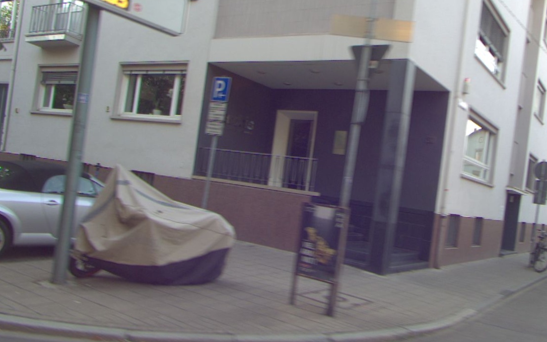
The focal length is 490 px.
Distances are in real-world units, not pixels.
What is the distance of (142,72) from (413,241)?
8.55 meters

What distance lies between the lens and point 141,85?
14450 mm

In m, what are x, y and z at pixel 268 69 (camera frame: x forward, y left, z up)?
(11.93, 0.07, 2.31)

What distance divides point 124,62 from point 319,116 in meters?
5.64

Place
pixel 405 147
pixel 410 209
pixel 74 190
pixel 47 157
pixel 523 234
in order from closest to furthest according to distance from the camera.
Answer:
pixel 74 190 → pixel 405 147 → pixel 410 209 → pixel 47 157 → pixel 523 234

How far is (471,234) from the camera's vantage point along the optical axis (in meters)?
13.2

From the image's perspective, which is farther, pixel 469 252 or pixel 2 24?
pixel 2 24

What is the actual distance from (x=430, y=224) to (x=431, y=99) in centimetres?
290

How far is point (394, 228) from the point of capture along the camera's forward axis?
9285mm

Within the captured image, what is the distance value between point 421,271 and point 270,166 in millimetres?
5399

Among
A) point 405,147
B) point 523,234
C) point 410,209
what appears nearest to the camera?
point 405,147

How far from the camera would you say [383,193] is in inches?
363

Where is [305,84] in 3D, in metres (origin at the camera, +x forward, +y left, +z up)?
(12.94, -0.86, 2.16)

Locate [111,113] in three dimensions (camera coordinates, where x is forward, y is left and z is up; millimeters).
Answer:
(14707, 4446, 1537)

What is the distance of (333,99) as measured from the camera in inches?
518

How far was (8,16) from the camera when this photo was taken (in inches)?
876

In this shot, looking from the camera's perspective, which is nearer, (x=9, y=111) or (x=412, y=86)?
(x=412, y=86)

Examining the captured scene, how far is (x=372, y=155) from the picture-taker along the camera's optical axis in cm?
1223

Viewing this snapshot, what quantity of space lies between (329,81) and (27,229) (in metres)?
7.28

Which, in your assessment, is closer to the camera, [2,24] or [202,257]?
[202,257]

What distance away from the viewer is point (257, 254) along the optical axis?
9.99 m

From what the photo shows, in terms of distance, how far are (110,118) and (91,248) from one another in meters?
8.97

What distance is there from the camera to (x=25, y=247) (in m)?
7.47
